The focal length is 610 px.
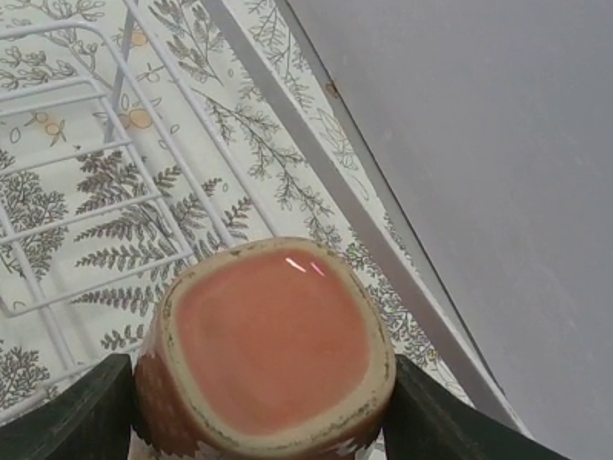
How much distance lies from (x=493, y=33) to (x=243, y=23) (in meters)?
0.157

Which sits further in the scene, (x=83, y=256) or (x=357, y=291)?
(x=83, y=256)

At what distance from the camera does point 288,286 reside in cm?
11.9

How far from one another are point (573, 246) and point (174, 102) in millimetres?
206

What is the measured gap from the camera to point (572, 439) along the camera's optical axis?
0.884ft

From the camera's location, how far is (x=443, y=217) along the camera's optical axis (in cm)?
32.2

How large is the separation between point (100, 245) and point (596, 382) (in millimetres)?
222

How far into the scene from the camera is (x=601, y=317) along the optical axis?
251mm

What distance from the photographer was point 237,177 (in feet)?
0.998

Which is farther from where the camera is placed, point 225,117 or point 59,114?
point 225,117

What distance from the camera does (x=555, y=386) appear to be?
0.274 meters

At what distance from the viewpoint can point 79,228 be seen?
266 mm

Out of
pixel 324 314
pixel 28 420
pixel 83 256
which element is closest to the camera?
pixel 28 420

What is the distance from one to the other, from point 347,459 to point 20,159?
0.231 metres

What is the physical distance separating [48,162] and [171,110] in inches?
2.79

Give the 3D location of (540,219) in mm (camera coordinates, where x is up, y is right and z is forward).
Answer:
(4, 101, 271)

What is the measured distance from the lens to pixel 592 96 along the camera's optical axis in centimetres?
24.1

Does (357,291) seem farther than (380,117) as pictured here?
No

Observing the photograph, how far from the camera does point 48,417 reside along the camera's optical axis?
0.096 metres

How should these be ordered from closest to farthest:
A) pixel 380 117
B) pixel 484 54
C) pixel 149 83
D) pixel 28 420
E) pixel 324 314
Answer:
pixel 28 420, pixel 324 314, pixel 484 54, pixel 149 83, pixel 380 117

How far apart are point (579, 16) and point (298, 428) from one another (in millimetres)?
204

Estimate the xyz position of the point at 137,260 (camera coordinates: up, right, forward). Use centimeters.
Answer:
(-1.4, -7.6, 26.6)

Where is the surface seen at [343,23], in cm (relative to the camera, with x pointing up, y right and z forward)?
(12.1, 2.1, 37.2)
